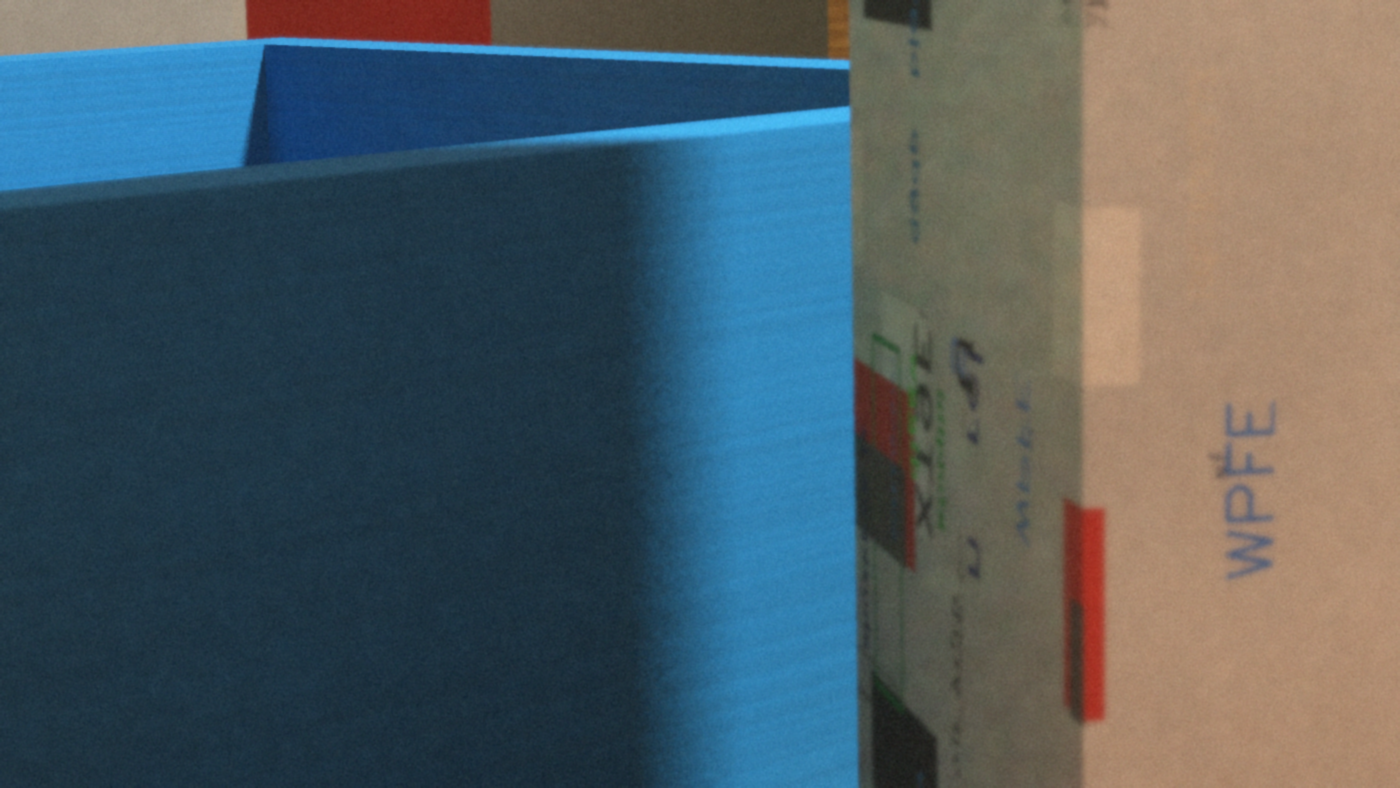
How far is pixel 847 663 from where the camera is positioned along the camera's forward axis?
0.35 m

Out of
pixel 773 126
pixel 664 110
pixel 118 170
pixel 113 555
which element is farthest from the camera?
pixel 118 170

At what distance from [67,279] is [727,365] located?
0.08 meters

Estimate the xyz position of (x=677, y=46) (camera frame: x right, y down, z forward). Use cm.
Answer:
(-2.4, -36.3, 331.2)

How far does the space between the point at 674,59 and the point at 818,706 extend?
0.14m

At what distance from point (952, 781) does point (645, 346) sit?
0.235 feet

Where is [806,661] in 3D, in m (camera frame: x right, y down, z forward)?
(0.011, 0.029, 0.342)

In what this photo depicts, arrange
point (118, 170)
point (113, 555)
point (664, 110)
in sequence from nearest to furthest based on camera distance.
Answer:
1. point (113, 555)
2. point (664, 110)
3. point (118, 170)

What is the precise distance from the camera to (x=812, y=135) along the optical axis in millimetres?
334

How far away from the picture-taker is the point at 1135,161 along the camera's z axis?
0.22 m

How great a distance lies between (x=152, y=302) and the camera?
0.909 feet

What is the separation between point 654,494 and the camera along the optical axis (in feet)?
1.06

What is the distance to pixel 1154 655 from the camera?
226mm

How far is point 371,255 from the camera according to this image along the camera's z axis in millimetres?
294

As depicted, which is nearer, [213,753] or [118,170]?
[213,753]

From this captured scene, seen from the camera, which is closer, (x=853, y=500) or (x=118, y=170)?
(x=853, y=500)

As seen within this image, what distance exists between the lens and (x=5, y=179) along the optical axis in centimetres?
48.1

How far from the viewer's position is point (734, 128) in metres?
0.33

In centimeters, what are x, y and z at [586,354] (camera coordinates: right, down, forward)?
(-1.1, -0.4, 31.4)

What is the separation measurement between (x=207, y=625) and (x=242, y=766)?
1.4 cm

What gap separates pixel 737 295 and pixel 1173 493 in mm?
110

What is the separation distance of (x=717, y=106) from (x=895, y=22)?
169mm

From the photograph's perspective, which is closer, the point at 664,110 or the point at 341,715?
the point at 341,715
